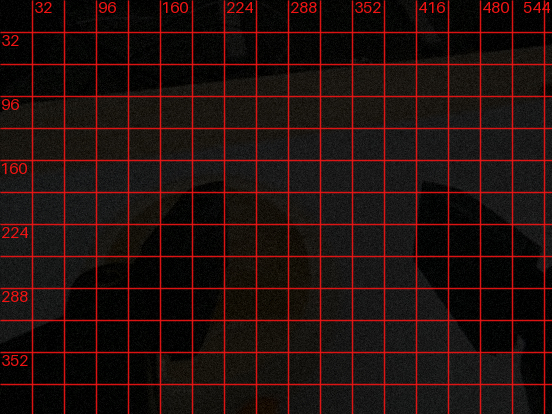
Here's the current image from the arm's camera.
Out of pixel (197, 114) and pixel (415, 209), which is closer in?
Pixel (415, 209).
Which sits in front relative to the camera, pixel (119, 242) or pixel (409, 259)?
Pixel (119, 242).
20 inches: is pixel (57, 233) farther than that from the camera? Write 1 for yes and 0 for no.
0
